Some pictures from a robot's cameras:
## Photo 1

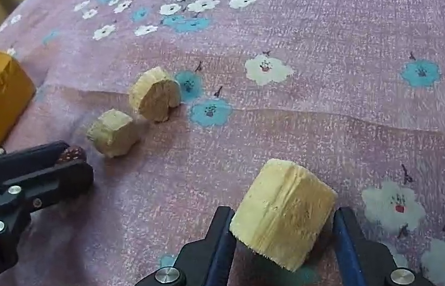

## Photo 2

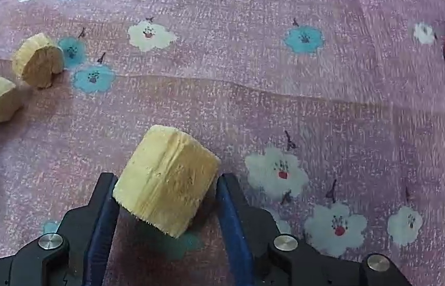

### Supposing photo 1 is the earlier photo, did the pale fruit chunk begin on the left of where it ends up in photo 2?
No.

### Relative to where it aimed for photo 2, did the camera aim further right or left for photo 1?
Left.

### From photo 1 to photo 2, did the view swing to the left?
No.

